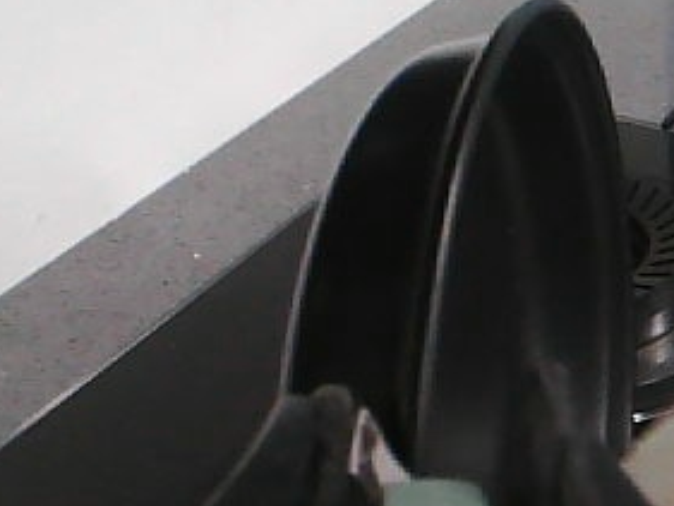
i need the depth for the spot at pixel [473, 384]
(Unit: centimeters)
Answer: 22.5 centimetres
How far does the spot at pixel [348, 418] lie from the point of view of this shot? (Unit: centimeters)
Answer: 11.7 centimetres
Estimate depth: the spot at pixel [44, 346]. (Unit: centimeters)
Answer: 59.7 centimetres
